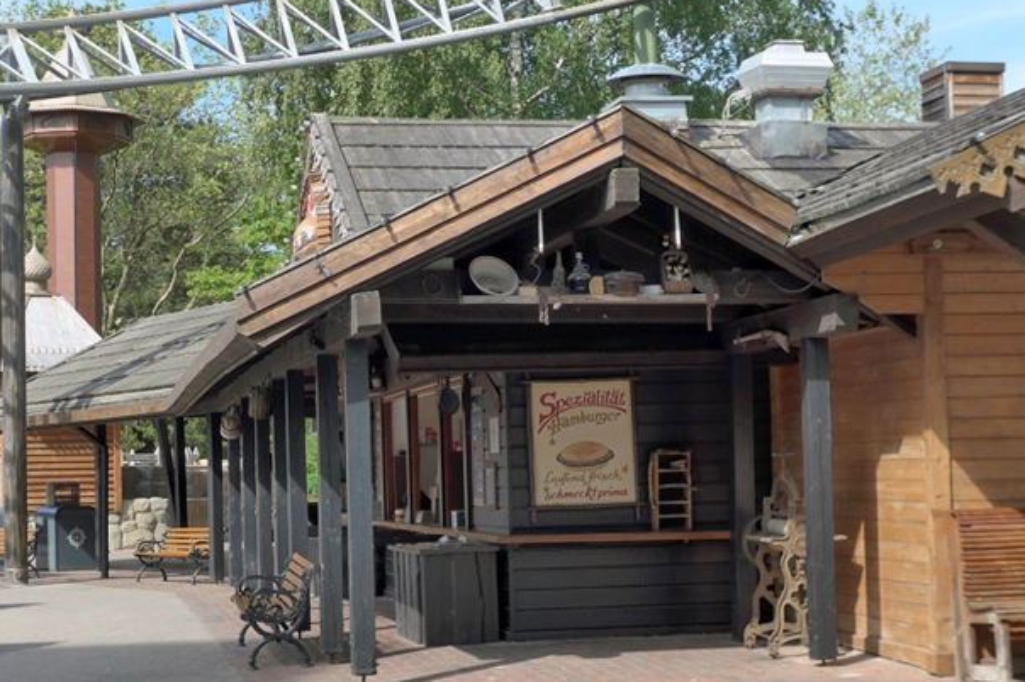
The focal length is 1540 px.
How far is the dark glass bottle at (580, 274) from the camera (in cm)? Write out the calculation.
Edge pixels: (581, 251), (572, 293)
Physical size ≈ 30.4 cm
Size in the image = √((581 − 572)² + (293 − 251)²) = 43 px
Distance from the camera = focal length × physical size ÷ size in the image = 1540 × 30.4 ÷ 43 = 1088.7 cm
